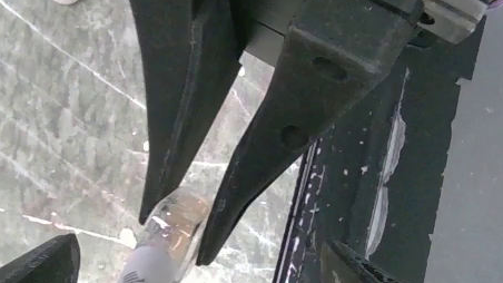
Question: If the bottle at (x=160, y=259) were pushed sideways toward the image's middle, would it go right or left?
Answer: right

Question: Say the bottle at (x=160, y=259) is blown rightward. Does it drift toward the middle or the edge of the image?
Answer: the middle

